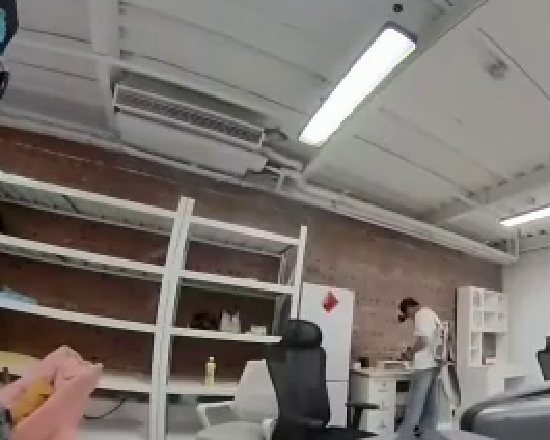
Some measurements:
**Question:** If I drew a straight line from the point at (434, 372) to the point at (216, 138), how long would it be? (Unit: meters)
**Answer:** 2.9

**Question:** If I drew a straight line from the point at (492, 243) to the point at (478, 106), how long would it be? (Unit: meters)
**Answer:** 3.1

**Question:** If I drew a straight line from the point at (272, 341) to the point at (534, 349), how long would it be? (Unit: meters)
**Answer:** 3.7

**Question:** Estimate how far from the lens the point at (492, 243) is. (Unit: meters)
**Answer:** 4.1

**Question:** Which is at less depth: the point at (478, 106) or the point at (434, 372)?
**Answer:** point at (478, 106)

